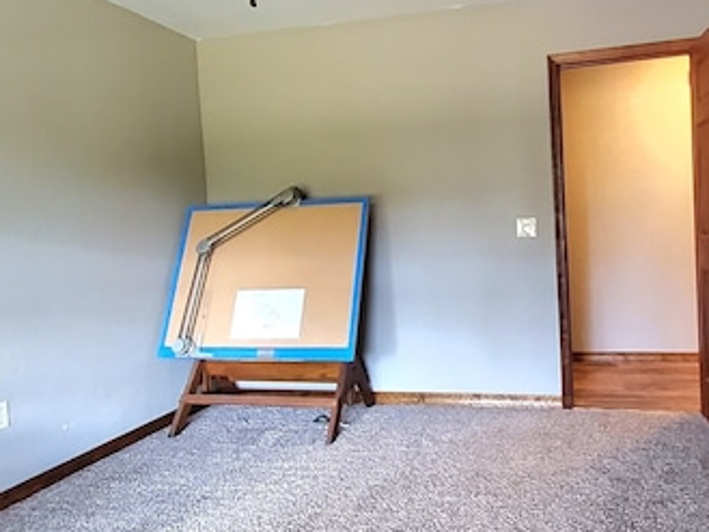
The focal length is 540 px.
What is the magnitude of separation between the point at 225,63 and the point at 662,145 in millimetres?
3136

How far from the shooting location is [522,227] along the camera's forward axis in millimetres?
3025

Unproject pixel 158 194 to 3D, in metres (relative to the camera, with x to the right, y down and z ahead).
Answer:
(-1.10, -0.44, 3.45)

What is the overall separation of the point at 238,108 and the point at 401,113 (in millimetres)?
1121

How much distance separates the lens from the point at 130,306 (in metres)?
3.28

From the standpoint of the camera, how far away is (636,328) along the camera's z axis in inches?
153

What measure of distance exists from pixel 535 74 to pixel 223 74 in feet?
6.64

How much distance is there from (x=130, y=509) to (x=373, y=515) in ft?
3.34

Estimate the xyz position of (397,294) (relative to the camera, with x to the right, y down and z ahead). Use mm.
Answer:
(302, 160, 3373)

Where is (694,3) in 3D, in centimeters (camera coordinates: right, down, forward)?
(181, -140, 251)

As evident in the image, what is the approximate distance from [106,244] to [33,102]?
2.49 feet

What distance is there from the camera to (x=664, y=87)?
3.59m

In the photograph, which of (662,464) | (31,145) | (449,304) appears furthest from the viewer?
(449,304)

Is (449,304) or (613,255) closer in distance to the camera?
(449,304)

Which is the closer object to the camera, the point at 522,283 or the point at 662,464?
the point at 662,464

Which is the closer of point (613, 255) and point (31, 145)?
point (31, 145)

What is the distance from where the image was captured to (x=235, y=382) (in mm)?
3728

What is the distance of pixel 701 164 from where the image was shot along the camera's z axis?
8.14ft

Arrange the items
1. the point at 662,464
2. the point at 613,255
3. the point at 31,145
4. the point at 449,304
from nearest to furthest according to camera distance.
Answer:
1. the point at 662,464
2. the point at 31,145
3. the point at 449,304
4. the point at 613,255

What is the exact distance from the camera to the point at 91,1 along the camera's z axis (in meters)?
3.01

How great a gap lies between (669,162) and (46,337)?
3.96 metres

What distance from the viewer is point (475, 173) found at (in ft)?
10.2

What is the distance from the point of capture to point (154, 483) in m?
2.70
